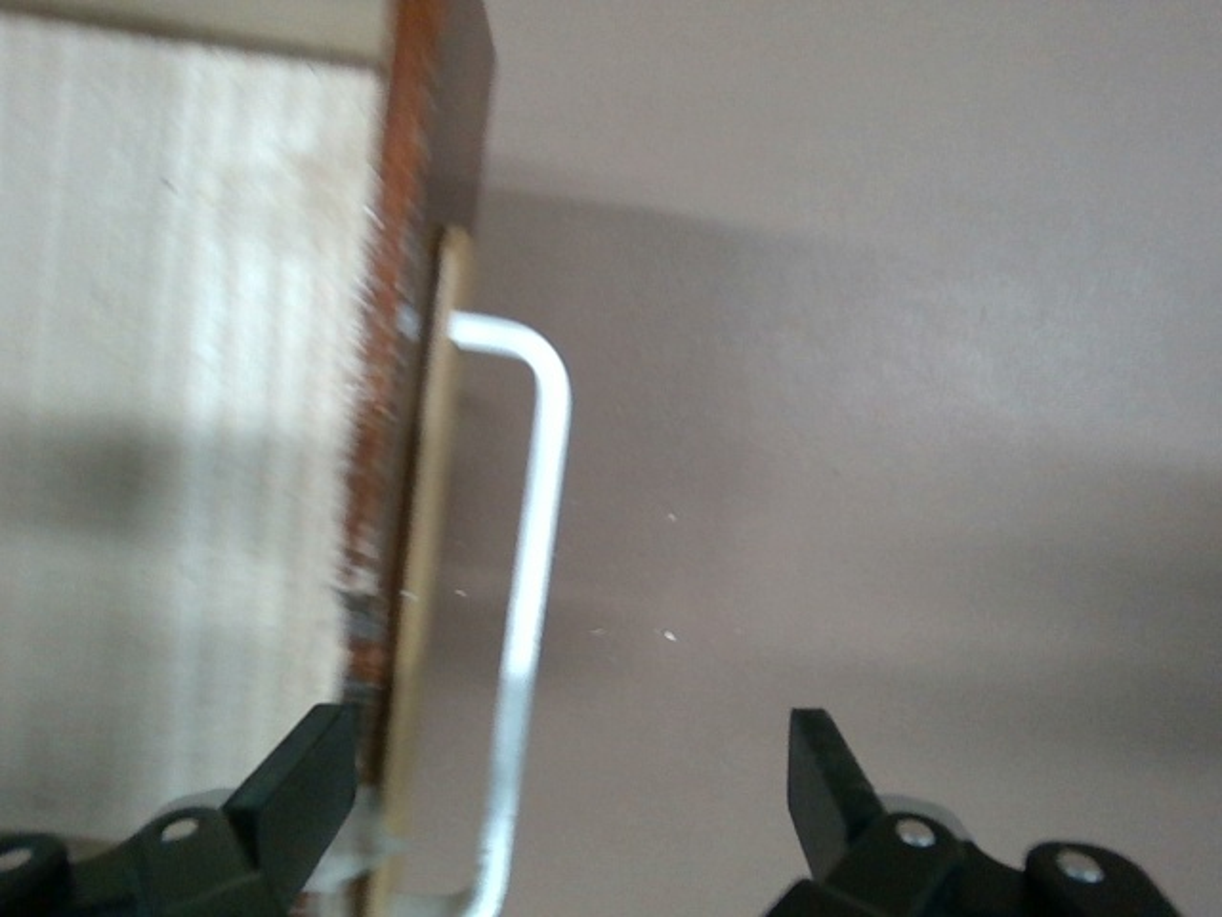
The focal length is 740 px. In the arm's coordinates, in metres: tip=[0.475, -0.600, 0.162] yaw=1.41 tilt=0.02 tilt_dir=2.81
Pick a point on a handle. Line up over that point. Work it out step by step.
Handle: pixel (531, 575)
Where the gripper would land: (593, 580)
Offset right in the picture ≈ -0.012 m
Offset up in the picture ≈ 0.030 m
Picture right, in the arm's axes = (cos(yaw), sin(yaw)) = (cos(1.41), sin(1.41)) = (0.160, 0.987)
Picture up, in the arm's axes = (-sin(yaw), cos(yaw)) = (-0.987, 0.160)
Move = offset right * picture right + offset up * picture up = -0.012 * (0.160, 0.987) + 0.030 * (-0.987, 0.160) = (-0.032, -0.007) m
New position = tip + move = (0.475, -0.600) + (-0.032, -0.007) = (0.443, -0.607) m
Distance to move = sqrt((-0.032)^2 + (-0.007)^2) = 0.033 m
Already lined up (within 0.02 m)? 0.033 >= 0.02, so no
